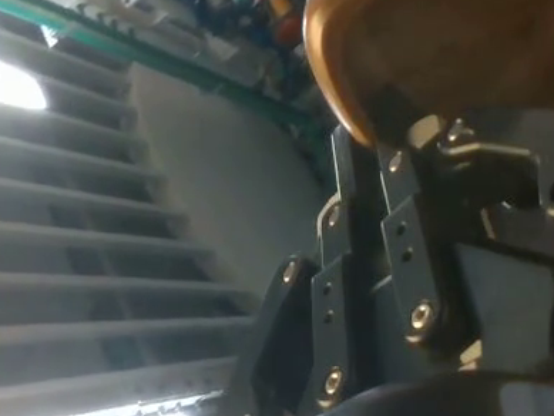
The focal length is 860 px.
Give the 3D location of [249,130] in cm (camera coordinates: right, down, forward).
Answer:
(-14.2, -40.6, 455.8)

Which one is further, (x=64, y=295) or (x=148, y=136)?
(x=148, y=136)

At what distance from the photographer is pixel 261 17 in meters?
4.391

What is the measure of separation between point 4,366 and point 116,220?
0.998m

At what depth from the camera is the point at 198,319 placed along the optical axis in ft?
10.822

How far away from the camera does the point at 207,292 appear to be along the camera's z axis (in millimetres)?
3502

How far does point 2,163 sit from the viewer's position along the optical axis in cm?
306.3

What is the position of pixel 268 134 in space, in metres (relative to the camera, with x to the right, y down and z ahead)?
(-0.046, -0.399, 4.732)

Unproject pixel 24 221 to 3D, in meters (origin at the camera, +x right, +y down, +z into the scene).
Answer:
(-0.867, 0.048, 2.991)

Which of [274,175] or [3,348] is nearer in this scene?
[3,348]

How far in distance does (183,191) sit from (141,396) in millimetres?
1295

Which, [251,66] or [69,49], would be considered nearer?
[69,49]

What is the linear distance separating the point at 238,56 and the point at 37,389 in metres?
2.542

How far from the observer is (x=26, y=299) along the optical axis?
273.6 centimetres

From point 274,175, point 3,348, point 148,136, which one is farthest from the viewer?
point 274,175

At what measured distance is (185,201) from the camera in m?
3.699

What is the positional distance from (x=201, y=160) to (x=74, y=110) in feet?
2.101

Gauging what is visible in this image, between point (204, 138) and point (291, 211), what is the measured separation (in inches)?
25.42

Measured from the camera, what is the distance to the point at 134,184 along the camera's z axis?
3.629 metres

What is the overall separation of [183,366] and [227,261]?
0.931m

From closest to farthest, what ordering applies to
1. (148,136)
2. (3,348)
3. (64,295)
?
(3,348) < (64,295) < (148,136)

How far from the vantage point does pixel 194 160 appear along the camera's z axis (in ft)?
12.921

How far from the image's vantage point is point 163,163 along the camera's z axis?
3714 millimetres
